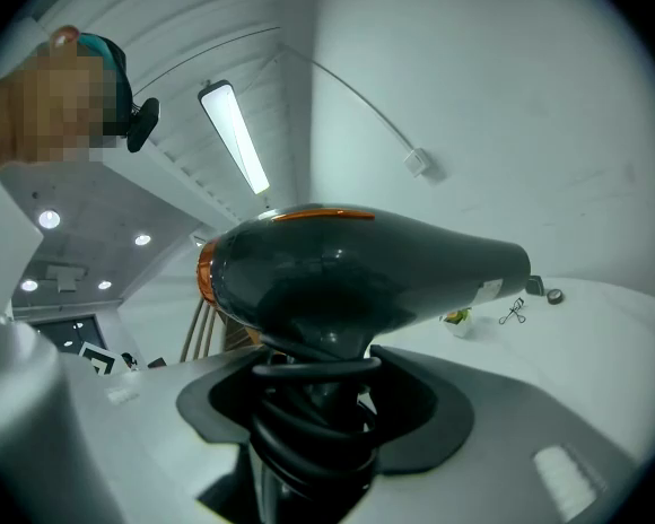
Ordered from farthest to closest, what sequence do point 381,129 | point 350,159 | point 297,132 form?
point 297,132 → point 350,159 → point 381,129

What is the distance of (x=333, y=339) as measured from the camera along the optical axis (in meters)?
0.086

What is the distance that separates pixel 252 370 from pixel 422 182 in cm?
85.5

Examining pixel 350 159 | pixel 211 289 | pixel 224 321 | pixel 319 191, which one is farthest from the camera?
pixel 224 321

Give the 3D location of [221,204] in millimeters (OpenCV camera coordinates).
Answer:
(-1423, -775, 1994)

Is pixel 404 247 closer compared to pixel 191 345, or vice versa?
pixel 404 247

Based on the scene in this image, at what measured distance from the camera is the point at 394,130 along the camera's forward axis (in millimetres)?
603

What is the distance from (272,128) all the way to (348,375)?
2019 millimetres

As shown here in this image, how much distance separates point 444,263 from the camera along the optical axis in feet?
0.302

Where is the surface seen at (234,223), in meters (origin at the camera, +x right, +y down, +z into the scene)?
(-1.371, -0.577, 2.266)

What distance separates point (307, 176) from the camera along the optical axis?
6.648 ft

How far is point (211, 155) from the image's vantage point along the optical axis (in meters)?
1.256

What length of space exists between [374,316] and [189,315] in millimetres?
3672

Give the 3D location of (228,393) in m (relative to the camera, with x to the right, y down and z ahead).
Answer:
(-0.045, 0.061, 0.059)

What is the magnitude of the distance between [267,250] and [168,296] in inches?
141.20

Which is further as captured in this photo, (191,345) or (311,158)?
(191,345)

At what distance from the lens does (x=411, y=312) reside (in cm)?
9.3

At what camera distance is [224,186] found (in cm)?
174.9

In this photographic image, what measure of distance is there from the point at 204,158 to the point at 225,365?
75.30 inches

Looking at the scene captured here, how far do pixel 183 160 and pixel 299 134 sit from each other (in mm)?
1131

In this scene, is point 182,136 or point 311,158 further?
point 311,158

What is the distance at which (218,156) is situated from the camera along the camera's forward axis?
1.320 m

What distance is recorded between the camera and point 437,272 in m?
0.090
